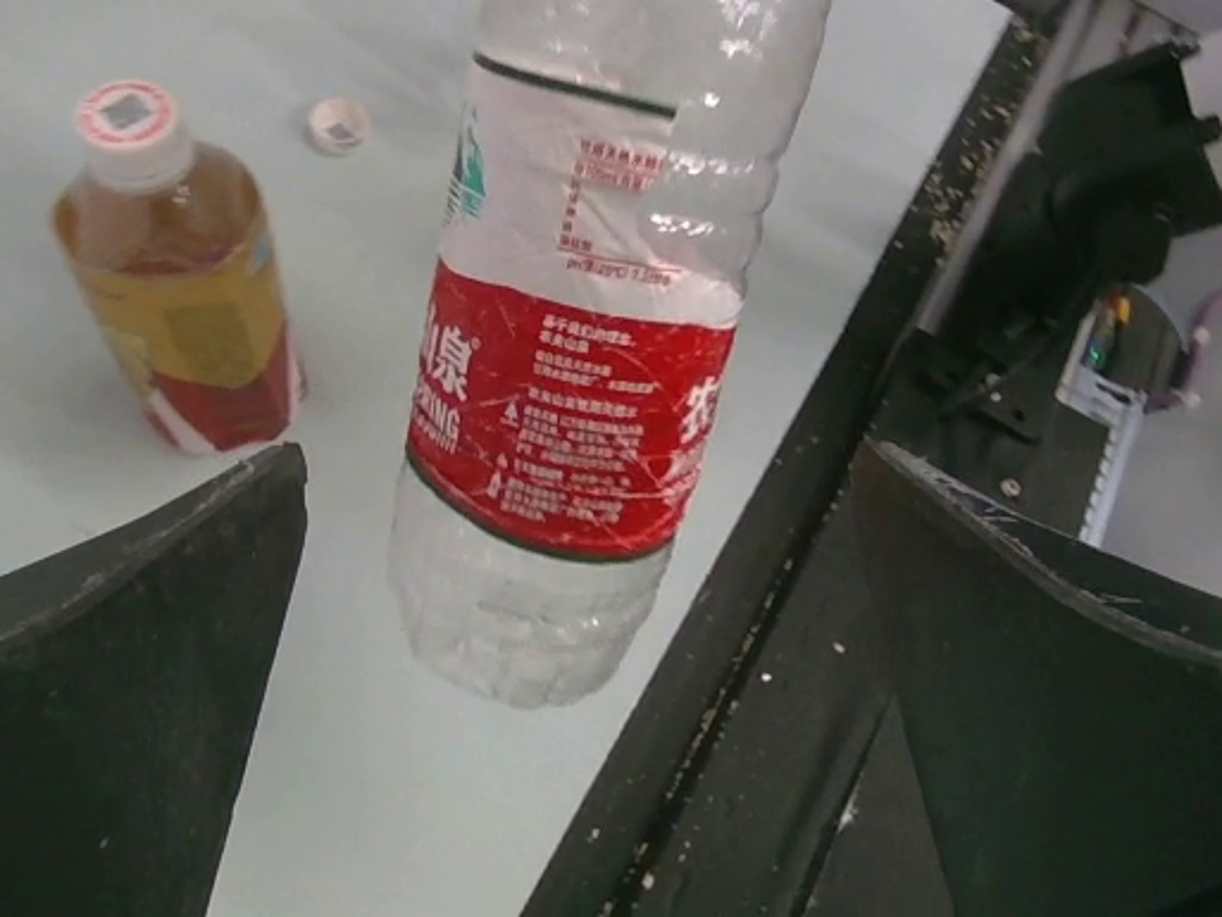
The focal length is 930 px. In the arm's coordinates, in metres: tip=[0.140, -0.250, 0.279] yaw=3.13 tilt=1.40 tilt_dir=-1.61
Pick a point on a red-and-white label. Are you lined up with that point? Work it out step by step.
Red-and-white label: pixel (577, 344)
Going straight down, the gripper lands at: (552, 526)
Offset right in the image ≈ 0.000 m
Offset up in the image ≈ 0.023 m
Image right, in the arm's axes = (cos(yaw), sin(yaw)) = (cos(3.13), sin(3.13)) = (-1.000, 0.012)
Image up, in the arm's axes = (-sin(yaw), cos(yaw)) = (-0.012, -1.000)
Move = offset right × image right + offset up × image up = 0.000 × (-1.000, 0.012) + 0.023 × (-0.012, -1.000) = (0.000, -0.023) m
Target = tip + move = (0.140, -0.250) + (0.000, -0.023) = (0.140, -0.273) m
Distance to move = √(0.000² + (-0.023)²) = 0.023 m
Lined up (within 0.02 m)? 0.023 ≥ 0.02, so no
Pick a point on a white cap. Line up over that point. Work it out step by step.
White cap: pixel (129, 120)
Going straight down, the gripper lands at: (552, 526)
Offset right in the image ≈ -0.122 m
Offset up in the image ≈ 0.136 m
Image right, in the arm's axes = (cos(yaw), sin(yaw)) = (cos(3.13), sin(3.13)) = (-1.000, 0.012)
Image up, in the arm's axes = (-sin(yaw), cos(yaw)) = (-0.012, -1.000)
Move = offset right × image right + offset up × image up = -0.122 × (-1.000, 0.012) + 0.136 × (-0.012, -1.000) = (0.120, -0.137) m
Target = tip + move = (0.140, -0.250) + (0.120, -0.137) = (0.260, -0.387) m
Distance to move = √(0.120² + (-0.137)²) = 0.182 m
Lined up to begin with (within 0.02 m)? 0.182 ≥ 0.02, so no
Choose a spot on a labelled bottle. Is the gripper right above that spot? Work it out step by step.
Labelled bottle: pixel (160, 225)
Going straight down, the gripper lands at: (552, 526)
Offset right in the image ≈ -0.116 m
Offset up in the image ≈ 0.122 m
Image right, in the arm's axes = (cos(yaw), sin(yaw)) = (cos(3.13), sin(3.13)) = (-1.000, 0.012)
Image up, in the arm's axes = (-sin(yaw), cos(yaw)) = (-0.012, -1.000)
Move = offset right × image right + offset up × image up = -0.116 × (-1.000, 0.012) + 0.122 × (-0.012, -1.000) = (0.115, -0.123) m
Target = tip + move = (0.140, -0.250) + (0.115, -0.123) = (0.255, -0.373) m
Distance to move = √(0.115² + (-0.123)²) = 0.168 m
Lined up (within 0.02 m)? 0.168 ≥ 0.02, so no
